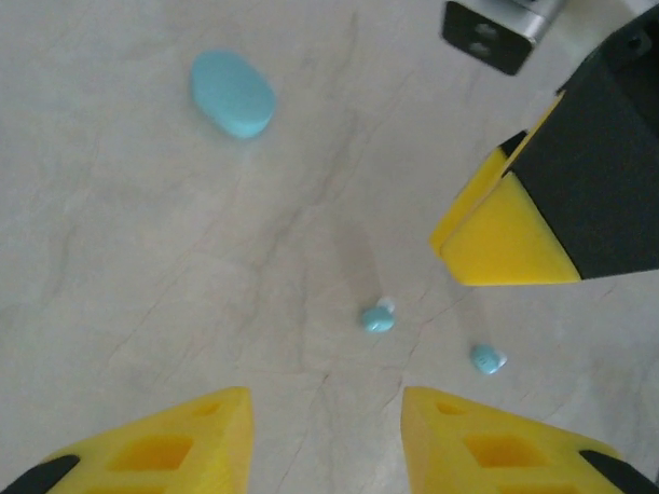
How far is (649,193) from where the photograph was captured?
0.343 feet

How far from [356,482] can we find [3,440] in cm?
19.2

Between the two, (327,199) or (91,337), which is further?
(327,199)

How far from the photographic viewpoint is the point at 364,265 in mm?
303

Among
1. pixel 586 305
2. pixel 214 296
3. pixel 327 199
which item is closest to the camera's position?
pixel 214 296

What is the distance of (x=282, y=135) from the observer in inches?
12.02

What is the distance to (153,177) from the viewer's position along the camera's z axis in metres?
0.263

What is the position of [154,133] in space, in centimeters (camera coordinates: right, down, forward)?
(-11.2, -7.3, 27.0)

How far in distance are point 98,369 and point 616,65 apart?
0.839ft

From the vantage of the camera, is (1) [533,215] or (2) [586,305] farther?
(2) [586,305]

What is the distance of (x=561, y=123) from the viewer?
109mm

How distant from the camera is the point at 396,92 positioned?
1.178 ft

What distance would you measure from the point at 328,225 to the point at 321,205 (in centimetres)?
1.6

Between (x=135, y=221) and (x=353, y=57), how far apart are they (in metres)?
0.220

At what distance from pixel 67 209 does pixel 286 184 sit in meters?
0.135

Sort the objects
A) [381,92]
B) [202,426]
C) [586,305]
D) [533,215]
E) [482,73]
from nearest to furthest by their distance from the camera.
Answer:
[202,426] → [533,215] → [381,92] → [586,305] → [482,73]

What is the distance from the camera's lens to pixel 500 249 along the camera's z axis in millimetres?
123

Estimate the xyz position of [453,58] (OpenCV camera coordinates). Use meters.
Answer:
(0.116, -0.177, 0.398)

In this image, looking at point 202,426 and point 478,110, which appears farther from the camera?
point 478,110

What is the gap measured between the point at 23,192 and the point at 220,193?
10.9cm

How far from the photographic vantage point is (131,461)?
0.067 meters

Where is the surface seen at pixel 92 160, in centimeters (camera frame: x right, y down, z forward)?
(-14.3, -5.2, 25.1)

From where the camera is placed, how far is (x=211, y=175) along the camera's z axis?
27.7cm
